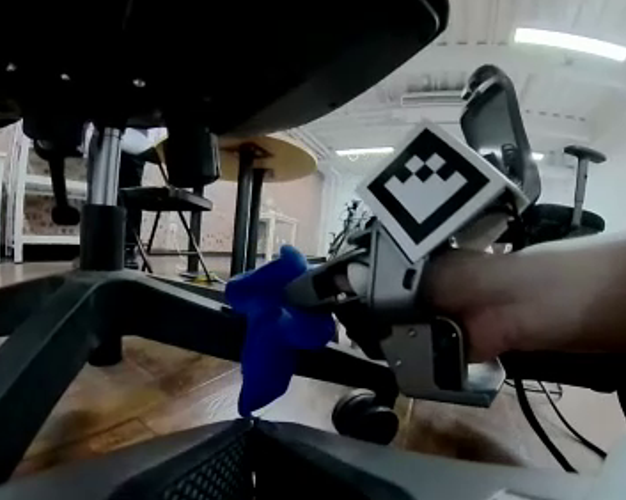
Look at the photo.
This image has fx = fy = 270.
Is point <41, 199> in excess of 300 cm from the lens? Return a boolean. false
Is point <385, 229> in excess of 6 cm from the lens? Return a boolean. true
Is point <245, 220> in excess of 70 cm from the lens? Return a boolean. true
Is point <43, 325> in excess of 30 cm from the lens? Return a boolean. false
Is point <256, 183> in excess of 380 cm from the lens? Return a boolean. false
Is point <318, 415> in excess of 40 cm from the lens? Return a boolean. false
